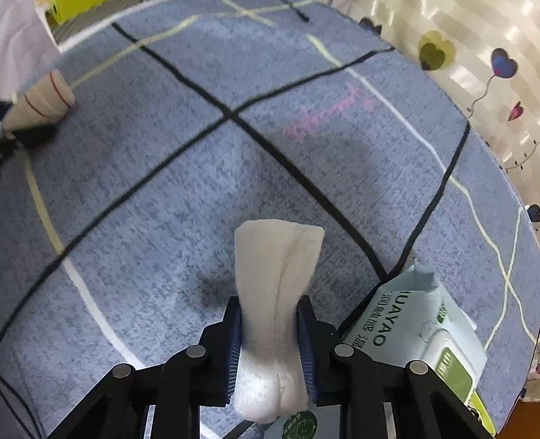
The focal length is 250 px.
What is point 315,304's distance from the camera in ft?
0.469

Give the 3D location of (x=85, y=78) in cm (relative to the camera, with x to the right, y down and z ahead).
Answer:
(-18.7, -15.1, 17.0)

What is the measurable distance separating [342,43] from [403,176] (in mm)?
197

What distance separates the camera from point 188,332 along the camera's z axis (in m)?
0.126

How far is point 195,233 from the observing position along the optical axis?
5.70 inches

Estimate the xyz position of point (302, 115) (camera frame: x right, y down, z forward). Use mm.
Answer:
(27, -85, 189)

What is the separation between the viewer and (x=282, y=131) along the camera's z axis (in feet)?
0.587

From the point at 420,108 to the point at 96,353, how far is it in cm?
38.2

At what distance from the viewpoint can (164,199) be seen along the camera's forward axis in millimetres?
148

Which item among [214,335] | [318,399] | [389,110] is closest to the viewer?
[318,399]

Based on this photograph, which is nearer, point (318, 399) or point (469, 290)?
point (318, 399)

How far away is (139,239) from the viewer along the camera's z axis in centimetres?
13.8

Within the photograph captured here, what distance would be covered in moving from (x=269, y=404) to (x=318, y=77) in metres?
0.259

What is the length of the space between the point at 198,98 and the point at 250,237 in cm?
13.0

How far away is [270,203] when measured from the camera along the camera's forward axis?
0.159 m

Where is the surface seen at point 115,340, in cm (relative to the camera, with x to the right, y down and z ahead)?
(-9.3, 7.0, 11.4)

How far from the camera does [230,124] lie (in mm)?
172

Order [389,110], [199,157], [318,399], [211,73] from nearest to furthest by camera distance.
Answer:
[318,399]
[199,157]
[211,73]
[389,110]

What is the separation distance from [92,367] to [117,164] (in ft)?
0.457

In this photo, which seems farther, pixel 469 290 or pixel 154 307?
pixel 469 290

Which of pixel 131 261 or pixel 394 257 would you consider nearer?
pixel 131 261

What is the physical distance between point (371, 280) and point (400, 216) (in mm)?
61

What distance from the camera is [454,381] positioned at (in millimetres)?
81
